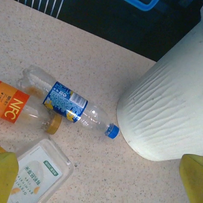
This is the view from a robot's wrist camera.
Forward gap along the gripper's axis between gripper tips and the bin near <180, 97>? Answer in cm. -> 17.9 cm
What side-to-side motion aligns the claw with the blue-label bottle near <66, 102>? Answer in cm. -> 6.2 cm to the left
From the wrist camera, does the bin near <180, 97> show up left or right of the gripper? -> Right
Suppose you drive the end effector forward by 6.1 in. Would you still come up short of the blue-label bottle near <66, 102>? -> Yes
